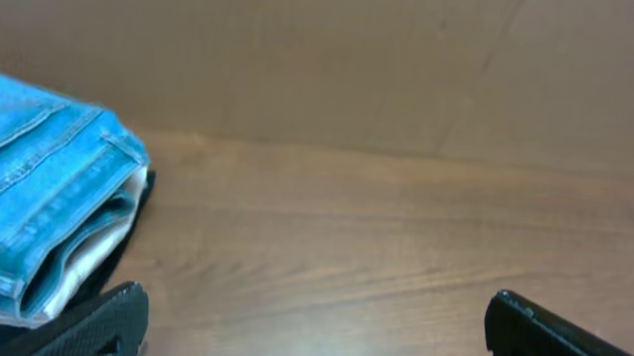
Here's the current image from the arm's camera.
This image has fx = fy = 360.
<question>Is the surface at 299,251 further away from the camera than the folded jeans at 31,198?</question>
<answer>yes</answer>
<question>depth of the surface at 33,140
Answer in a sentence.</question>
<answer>Measured from the camera, the surface at 33,140 is 0.342 m away.</answer>
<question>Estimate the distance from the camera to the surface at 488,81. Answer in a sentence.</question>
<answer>In camera coordinates, the surface at 488,81 has a depth of 0.583 m.</answer>
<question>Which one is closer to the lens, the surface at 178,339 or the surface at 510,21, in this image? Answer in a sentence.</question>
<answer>Out of the surface at 178,339 and the surface at 510,21, closest to the camera is the surface at 178,339.</answer>
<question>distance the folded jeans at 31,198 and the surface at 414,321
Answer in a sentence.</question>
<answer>The distance separating the folded jeans at 31,198 and the surface at 414,321 is roughly 0.415 m.</answer>
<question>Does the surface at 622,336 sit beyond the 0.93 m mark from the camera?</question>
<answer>no</answer>
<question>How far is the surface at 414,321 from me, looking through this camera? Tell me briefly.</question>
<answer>The depth of the surface at 414,321 is 0.434 m.</answer>
